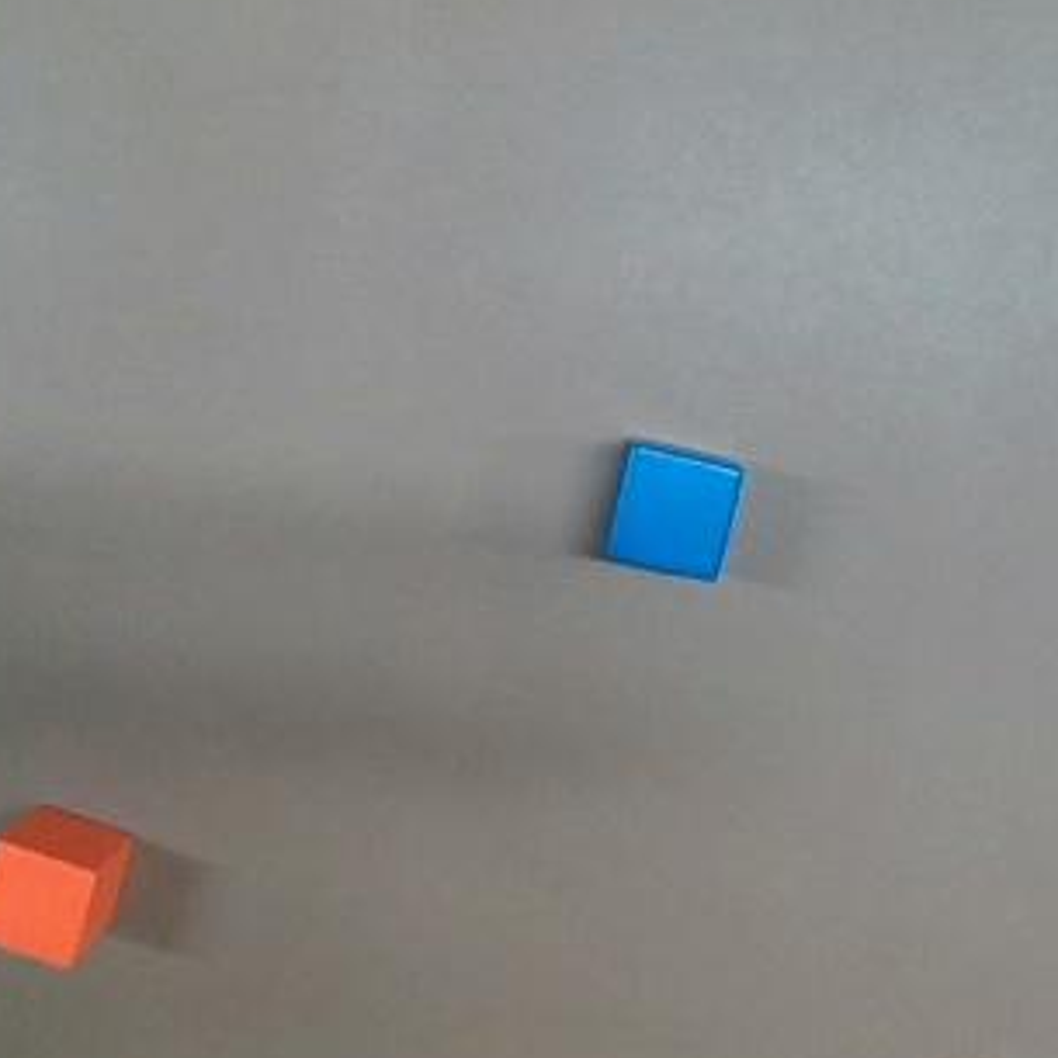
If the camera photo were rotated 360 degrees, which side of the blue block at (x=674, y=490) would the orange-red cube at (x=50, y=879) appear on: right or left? left
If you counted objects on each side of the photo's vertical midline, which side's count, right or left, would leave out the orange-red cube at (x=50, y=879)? right
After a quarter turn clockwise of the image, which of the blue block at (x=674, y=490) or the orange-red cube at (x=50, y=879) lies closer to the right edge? the blue block
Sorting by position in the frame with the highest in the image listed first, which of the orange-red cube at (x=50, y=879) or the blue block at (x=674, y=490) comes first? the blue block
